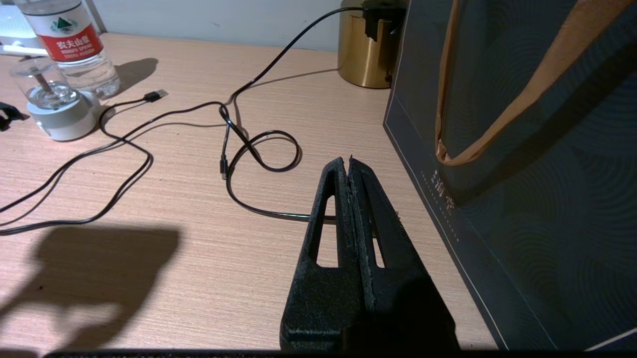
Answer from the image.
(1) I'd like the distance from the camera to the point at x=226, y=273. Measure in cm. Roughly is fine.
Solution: Its depth is about 30 cm.
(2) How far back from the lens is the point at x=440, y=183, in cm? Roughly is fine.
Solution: Its depth is about 32 cm.
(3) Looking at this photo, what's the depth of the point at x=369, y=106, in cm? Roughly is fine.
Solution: 48 cm or so.
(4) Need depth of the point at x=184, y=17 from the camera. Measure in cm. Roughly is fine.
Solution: It's about 60 cm away.
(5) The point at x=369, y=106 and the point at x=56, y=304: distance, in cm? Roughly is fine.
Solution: approx 42 cm
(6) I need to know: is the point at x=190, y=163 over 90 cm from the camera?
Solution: nope
